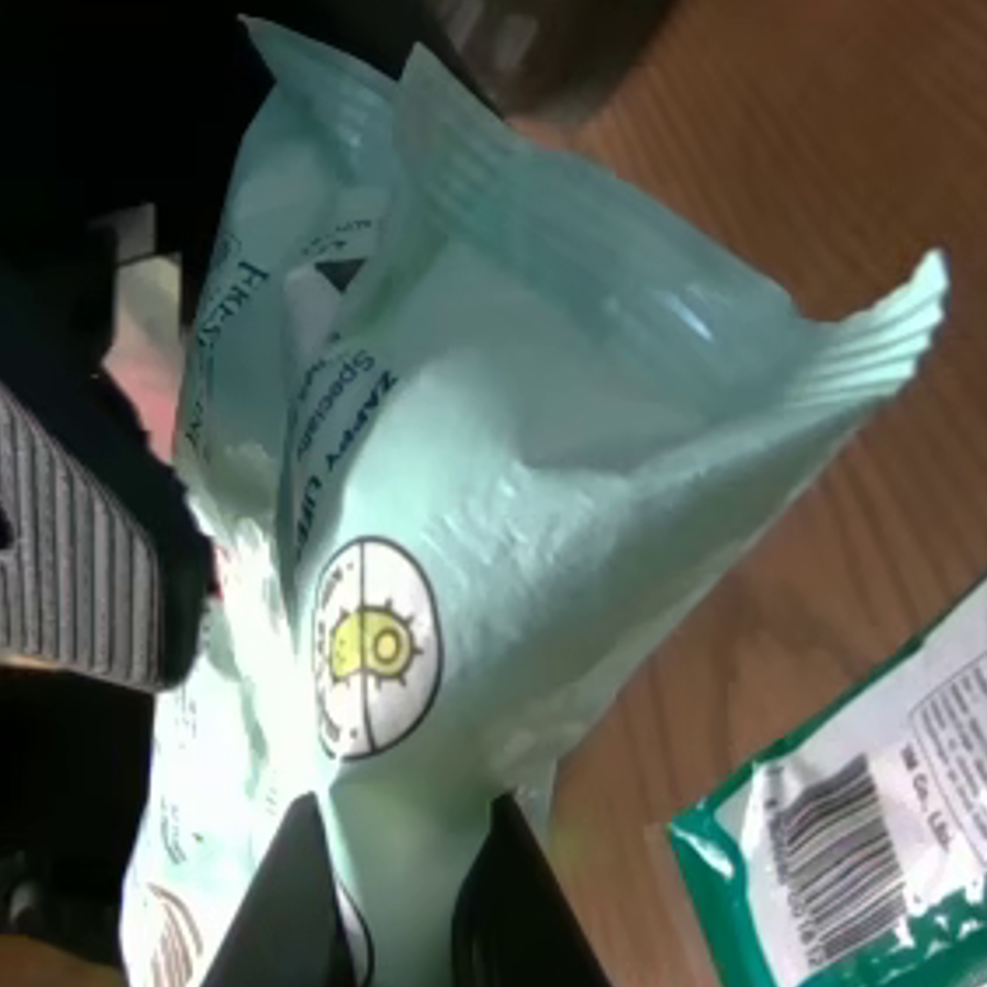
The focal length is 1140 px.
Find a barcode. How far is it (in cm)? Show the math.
Location: (838, 873)
Edge pixels: (812, 786), (861, 942)
Apparent span = sqrt((861 - 812)**2 + (942 - 786)**2) = 164 px
Real span ~ 3.5 cm
Distance from the camera = focal length * real span / apparent span = 1140 * 3.5 / 164 = 24.3 cm
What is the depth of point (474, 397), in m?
0.083
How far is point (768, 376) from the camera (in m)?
0.076
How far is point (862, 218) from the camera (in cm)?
29.5
